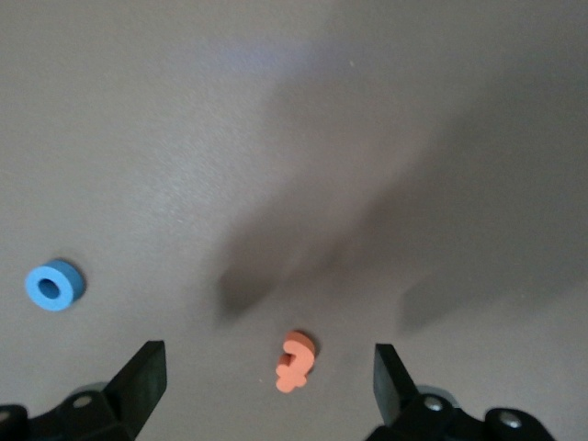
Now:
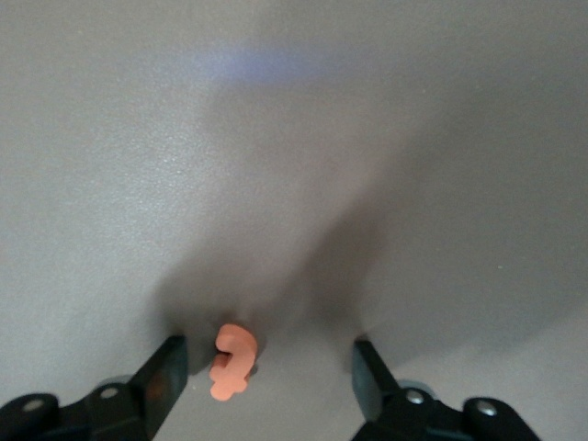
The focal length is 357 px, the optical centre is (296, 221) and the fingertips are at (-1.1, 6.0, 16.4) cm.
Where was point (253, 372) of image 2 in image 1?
[311, 370]
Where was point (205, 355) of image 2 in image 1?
[272, 354]
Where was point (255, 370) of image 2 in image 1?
[313, 369]
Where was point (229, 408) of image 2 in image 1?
[291, 399]
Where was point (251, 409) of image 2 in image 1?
[307, 400]
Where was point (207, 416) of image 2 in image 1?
[273, 405]
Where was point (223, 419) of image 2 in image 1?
[284, 407]
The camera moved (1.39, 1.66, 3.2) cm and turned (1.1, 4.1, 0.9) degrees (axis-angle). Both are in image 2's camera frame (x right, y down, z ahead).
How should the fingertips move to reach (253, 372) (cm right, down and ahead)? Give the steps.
Same point in image 1: (311, 370)
Lens distortion: small
With the camera's turn undone = (311, 370) rotated by (-1.1, -4.1, -0.9) degrees = (288, 378)
Parallax in x = 288 - 253 = 35 px
Pixels from centre = 288 - 296 = -8 px
Depth = (focal length * move right - pixels from centre * move ahead) / parallax = (357 * 1.39 - (-8) * 3.2) / 35 = (496.23 - (-25.6)) / 35 = 521.83 / 35 = 14.9 cm
Right of the camera = (x - centre x) * depth / focal length = (253 - 296) * 14.9 / 357 = -1.8 cm
Down from the camera = (y - centre y) * depth / focal length = (372 - 221) * 14.9 / 357 = 6.3 cm
From the fingertips = (right, down, depth) - fingertips = (-1.8, 6.3, 14.9) - (-1.1, 6.0, 16.4) = (-0.7, 0.3, -1.5) cm
Between the fingers? yes
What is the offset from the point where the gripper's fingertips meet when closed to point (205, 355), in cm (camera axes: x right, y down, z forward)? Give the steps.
Same point in image 1: (272, 354)
Lens distortion: small
With the camera's turn undone = (272, 354) rotated by (-1.1, -4.1, -0.9) degrees = (248, 363)
Parallax in x = 248 - 205 = 43 px
Pixels from centre = 248 - 296 = -48 px
Depth = (focal length * move right - pixels from centre * move ahead) / parallax = (357 * 1.39 - (-48) * 3.2) / 43 = (496.23 - (-153.6)) / 43 = 649.83 / 43 = 15.1 cm
Right of the camera = (x - centre x) * depth / focal length = (205 - 296) * 15.1 / 357 = -3.8 cm
Down from the camera = (y - centre y) * depth / focal length = (355 - 221) * 15.1 / 357 = 5.7 cm
From the fingertips = (right, down, depth) - fingertips = (-3.8, 5.7, 15.1) - (-1.1, 6.0, 16.4) = (-2.7, -0.3, -1.3) cm
Between the fingers? maybe
